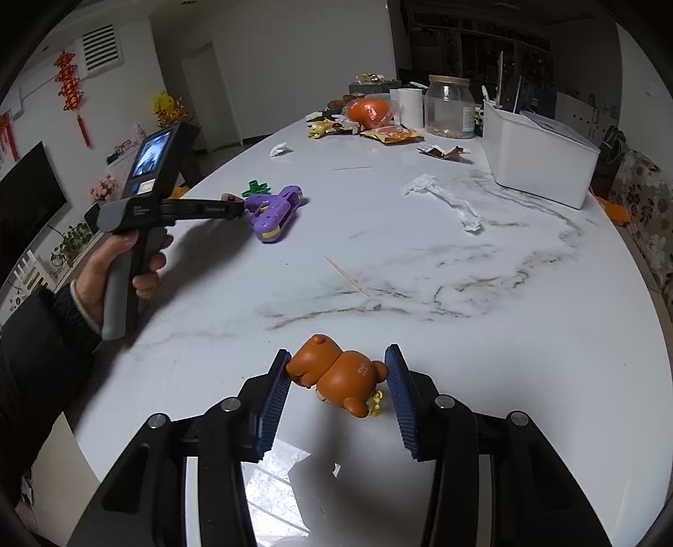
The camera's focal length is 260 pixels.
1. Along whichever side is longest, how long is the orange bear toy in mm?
From one end to the other, the orange bear toy is roughly 36 mm.
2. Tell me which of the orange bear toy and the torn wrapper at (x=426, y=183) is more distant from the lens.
Given the orange bear toy and the torn wrapper at (x=426, y=183), the farther one from the lens is the torn wrapper.
